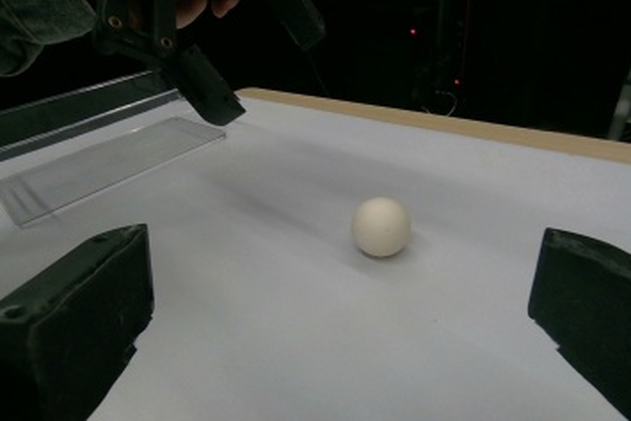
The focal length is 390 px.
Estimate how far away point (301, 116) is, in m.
0.540
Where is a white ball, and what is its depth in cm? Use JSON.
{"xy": [381, 224], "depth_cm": 24.7}
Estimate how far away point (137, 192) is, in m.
0.410
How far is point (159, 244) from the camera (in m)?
0.322
